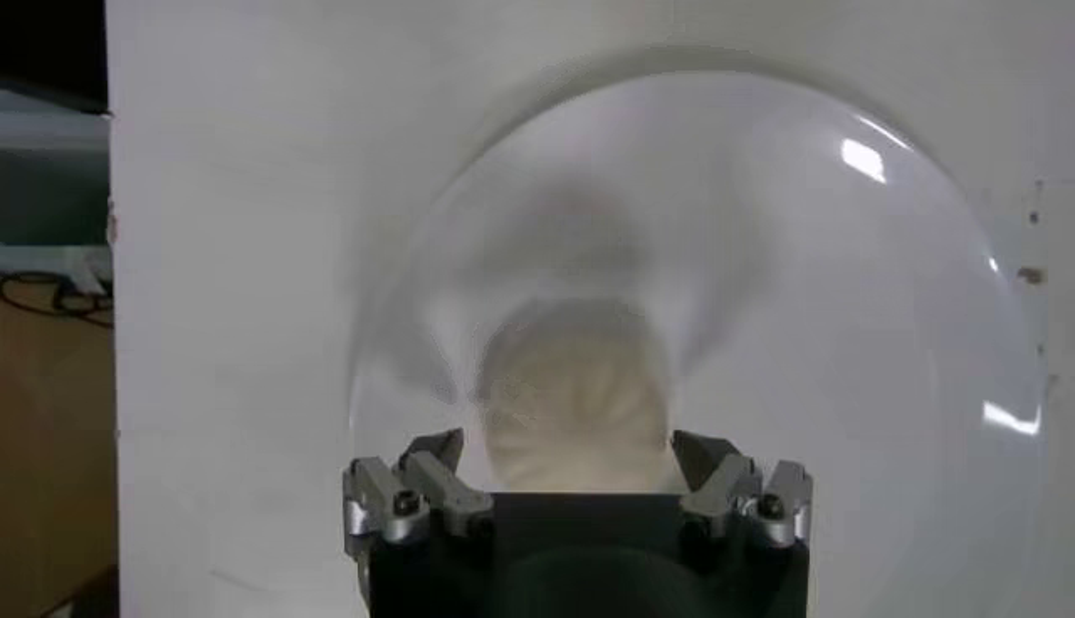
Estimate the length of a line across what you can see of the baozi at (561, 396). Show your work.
True size ≈ 8.8 cm
Endpoints: (477, 396), (665, 396)
Apparent size = 665 − 477 = 188 px
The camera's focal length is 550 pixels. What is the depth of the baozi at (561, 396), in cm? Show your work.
Depth = focal length × true size ÷ apparent size = 550 × 8.8 ÷ 188 = 25.7 cm
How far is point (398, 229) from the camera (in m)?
0.250
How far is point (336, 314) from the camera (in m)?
0.249
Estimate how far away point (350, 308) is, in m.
0.250
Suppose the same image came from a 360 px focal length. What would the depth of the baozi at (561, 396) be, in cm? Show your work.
Depth = focal length × true size ÷ apparent size = 360 × 8.8 ÷ 188 = 16.9 cm
